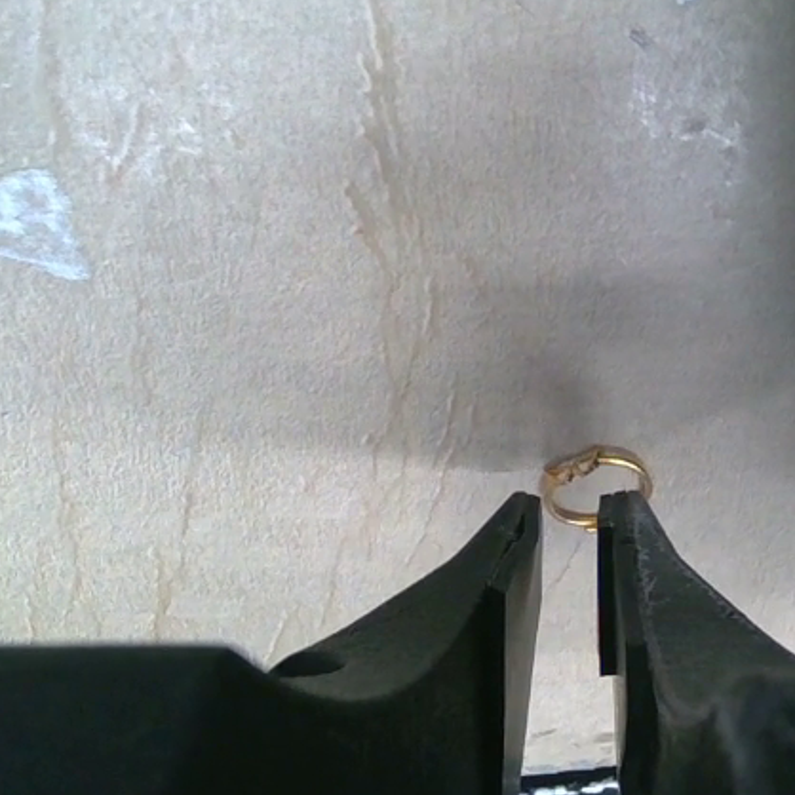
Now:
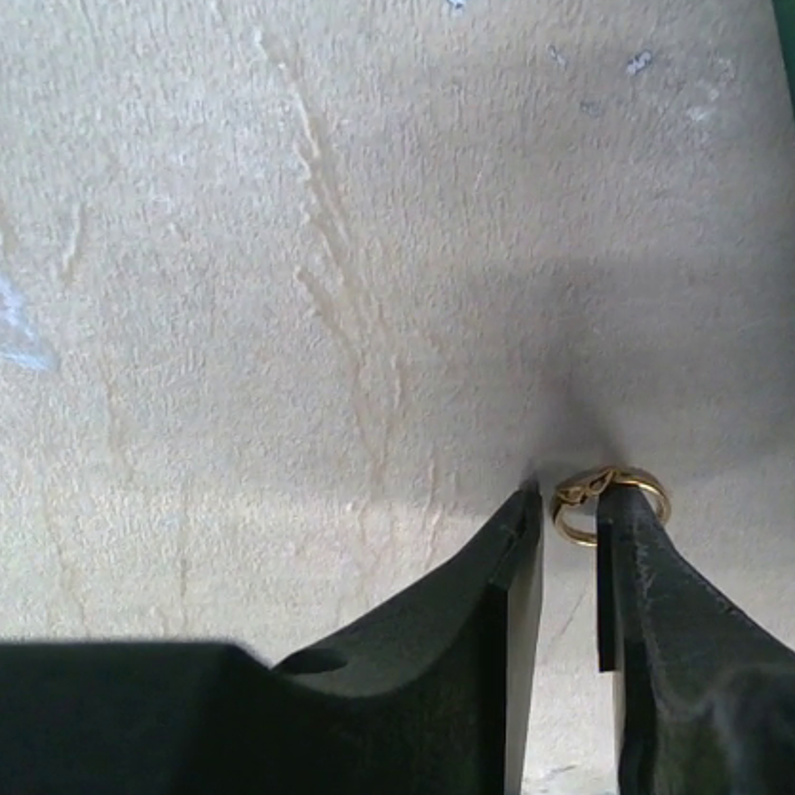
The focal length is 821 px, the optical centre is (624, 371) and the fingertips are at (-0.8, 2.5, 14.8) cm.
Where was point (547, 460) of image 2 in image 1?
[561, 395]
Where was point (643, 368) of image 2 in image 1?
[662, 300]
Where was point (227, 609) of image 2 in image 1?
[226, 551]
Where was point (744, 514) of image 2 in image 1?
[742, 457]
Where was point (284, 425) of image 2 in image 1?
[311, 348]
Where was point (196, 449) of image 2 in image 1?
[219, 372]
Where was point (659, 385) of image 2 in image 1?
[675, 319]
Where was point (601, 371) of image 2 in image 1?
[623, 303]
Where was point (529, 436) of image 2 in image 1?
[548, 368]
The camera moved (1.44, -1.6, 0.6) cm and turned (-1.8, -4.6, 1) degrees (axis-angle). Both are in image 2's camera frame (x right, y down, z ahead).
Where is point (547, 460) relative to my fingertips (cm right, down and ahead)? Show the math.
Same point in image 1: (561, 395)
Lens distortion: small
Corrected for the turn = (561, 395) rotated by (1.8, 4.6, -1) degrees = (627, 370)
Parallax in y = 370 - 460 = -90 px
Pixels from centre = 370 - 371 = -1 px
Depth = (focal length * move down - pixels from centre * move ahead) / parallax = (821 * (-1.6) - (-1) * 0.6) / (-90) = (-1313.6 - (-0.6)) / (-90) = -1313 / (-90) = 14.6 cm
Right of the camera = (x - centre x) * depth / focal length = (547 - 624) * 14.6 / 821 = -1.4 cm
Down from the camera = (y - centre y) * depth / focal length = (460 - 371) * 14.6 / 821 = 1.6 cm
Offset = (right, down, depth) - fingertips = (-1.4, 1.6, 14.6) - (-0.8, 2.5, 14.8) = (-0.6, -0.9, -0.2) cm
Between the fingers? maybe
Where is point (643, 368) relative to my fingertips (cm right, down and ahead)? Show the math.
Same point in image 1: (662, 300)
Lens distortion: small
Corrected for the turn = (662, 300) rotated by (1.8, 4.6, -1) degrees = (727, 272)
Parallax in y = 272 - 368 = -96 px
Pixels from centre = 272 - 371 = -99 px
Depth = (focal length * move down - pixels from centre * move ahead) / parallax = (821 * (-1.6) - (-99) * 0.6) / (-96) = (-1313.6 - (-59.4)) / (-96) = -1254.2 / (-96) = 13.1 cm
Right of the camera = (x - centre x) * depth / focal length = (643 - 624) * 13.1 / 821 = 0.3 cm
Down from the camera = (y - centre y) * depth / focal length = (368 - 371) * 13.1 / 821 = 0.0 cm
Offset = (right, down, depth) - fingertips = (0.3, 0.0, 13.1) - (-0.8, 2.5, 14.8) = (1.1, -2.5, -1.7) cm
Between the fingers? no
